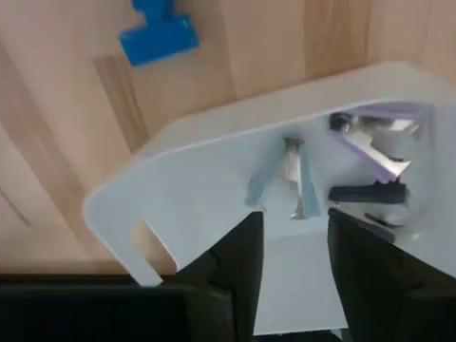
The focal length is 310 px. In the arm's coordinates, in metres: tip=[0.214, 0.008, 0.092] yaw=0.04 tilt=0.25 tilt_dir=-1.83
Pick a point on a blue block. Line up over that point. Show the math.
Blue block: at (166, 38)
Going straight down, the gripper lands at: (297, 108)
Gap right in the picture ≈ -0.071 m
Gap up in the picture ≈ 0.044 m
Picture right, in the arm's axes = (cos(yaw), sin(yaw)) = (cos(0.04), sin(0.04)) = (0.999, 0.040)
Picture up, in the arm's axes = (-sin(yaw), cos(yaw)) = (-0.040, 0.999)
Move = gap right × picture right + gap up × picture up = -0.071 × (0.999, 0.040) + 0.044 × (-0.040, 0.999) = (-0.073, 0.041) m
Target = tip + move = (0.214, 0.008) + (-0.073, 0.041) = (0.141, 0.049) m
Distance to move = √((-0.073)² + 0.041²) = 0.084 m
Lined up before the move (within 0.02 m)? 0.084 ≥ 0.02, so no
